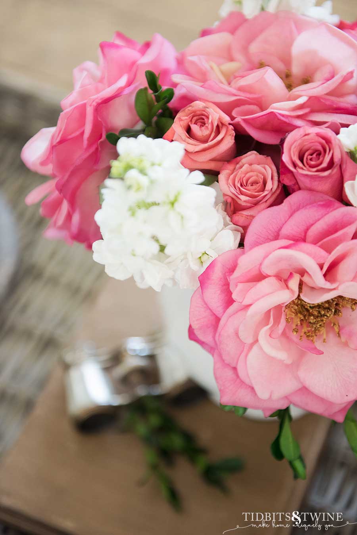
Question: I'm about to grab the green leaf sprig near (171, 447). How wide is it, in centimeters?
Answer: 4.4 centimeters

Question: will need to grip the white flower cluster near (159, 217), how wide is it
Measure in centimeters.
Answer: 6.3 centimeters

